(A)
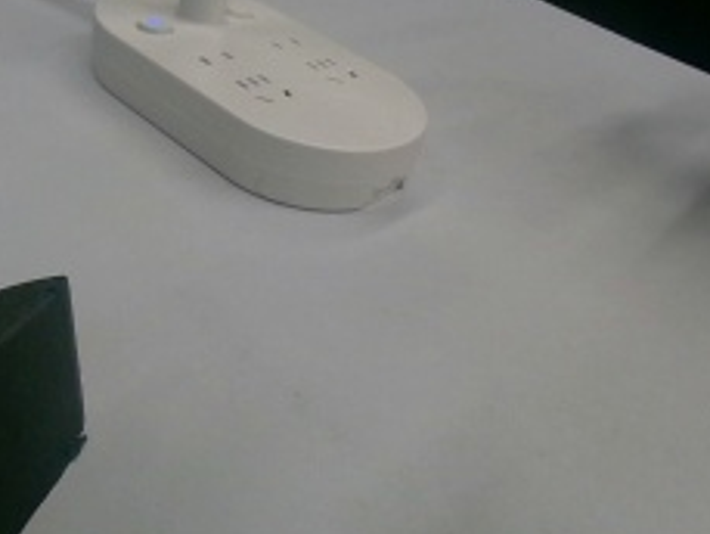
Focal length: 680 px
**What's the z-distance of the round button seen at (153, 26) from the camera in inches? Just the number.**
11.9

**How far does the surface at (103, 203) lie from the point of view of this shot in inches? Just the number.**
9.9

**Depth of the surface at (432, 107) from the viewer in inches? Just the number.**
15.0

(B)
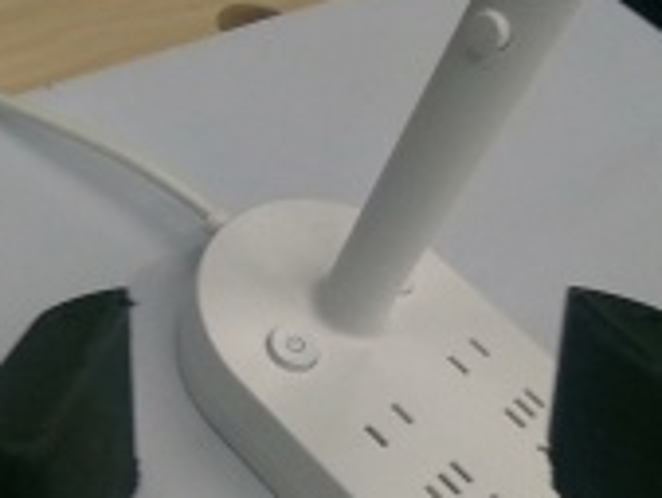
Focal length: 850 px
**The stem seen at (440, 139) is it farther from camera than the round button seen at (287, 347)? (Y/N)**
N

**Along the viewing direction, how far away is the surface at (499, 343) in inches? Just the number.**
11.5

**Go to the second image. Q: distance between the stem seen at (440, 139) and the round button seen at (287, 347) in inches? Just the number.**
3.1

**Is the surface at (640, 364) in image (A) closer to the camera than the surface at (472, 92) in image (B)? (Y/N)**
N

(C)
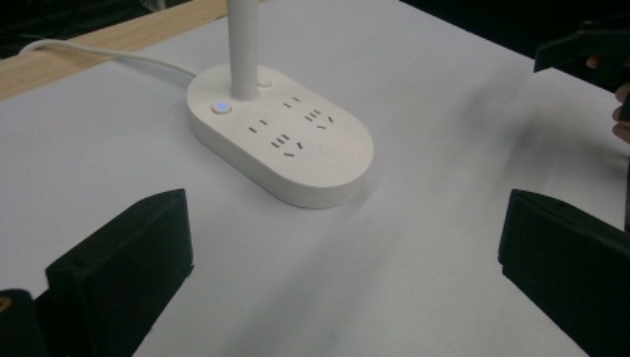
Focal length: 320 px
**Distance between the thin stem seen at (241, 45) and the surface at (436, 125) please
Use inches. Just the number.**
8.6

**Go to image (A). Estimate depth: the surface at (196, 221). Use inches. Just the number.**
10.0

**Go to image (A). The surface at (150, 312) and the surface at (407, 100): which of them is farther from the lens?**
surface at (407, 100)

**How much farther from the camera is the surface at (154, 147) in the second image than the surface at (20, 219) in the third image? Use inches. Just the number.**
5.0

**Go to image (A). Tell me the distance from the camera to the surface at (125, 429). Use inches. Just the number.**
7.1

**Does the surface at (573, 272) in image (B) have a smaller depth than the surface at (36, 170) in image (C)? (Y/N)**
N

